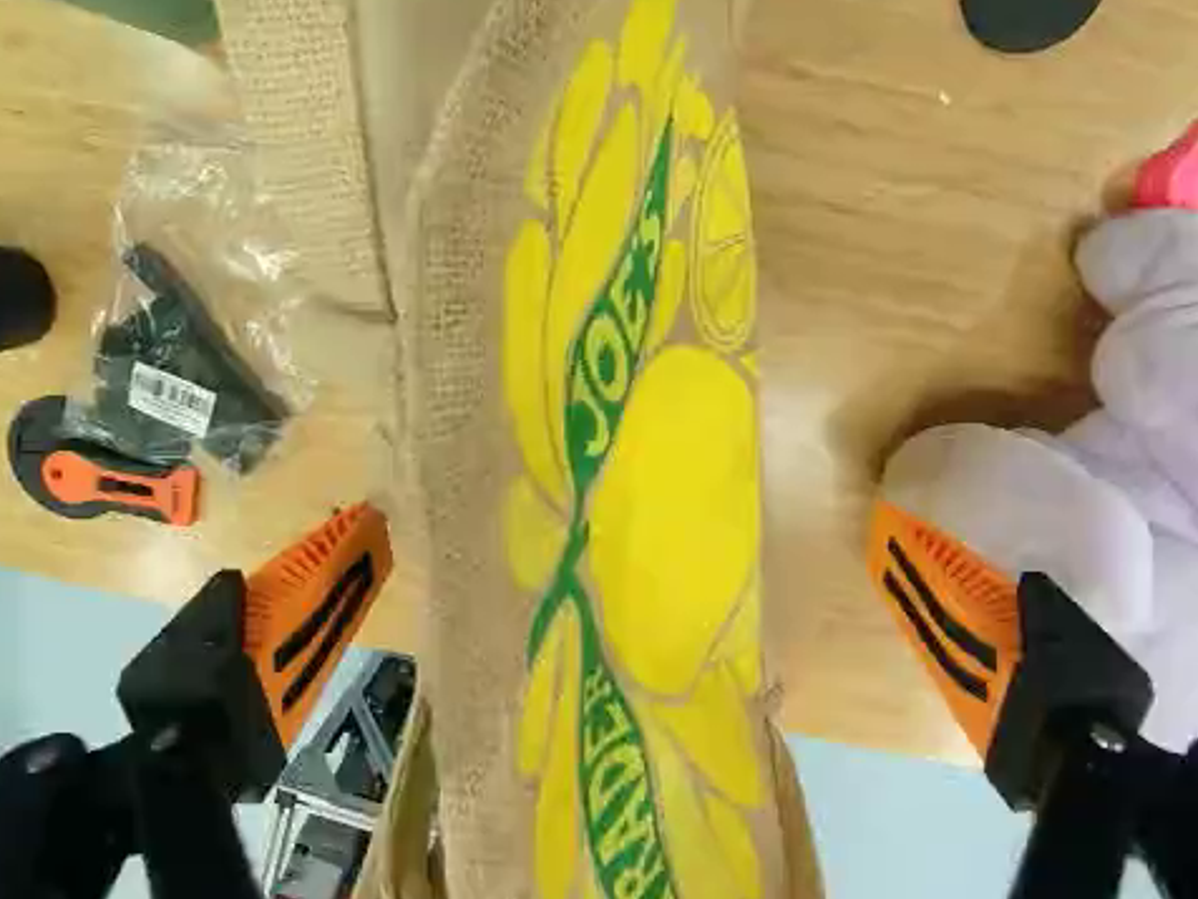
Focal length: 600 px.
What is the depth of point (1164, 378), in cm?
31.4
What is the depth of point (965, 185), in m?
0.38
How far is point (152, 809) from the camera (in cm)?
9.3
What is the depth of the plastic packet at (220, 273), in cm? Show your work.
True span ≈ 21.0 cm
Edge pixels: (175, 461), (248, 163)
Span in the image = sqrt((248 - 175)^2 + (461 - 163)^2) = 307 px
Depth = focal length * true span / span in the image = 600 * 21.0 / 307 = 41.0 cm
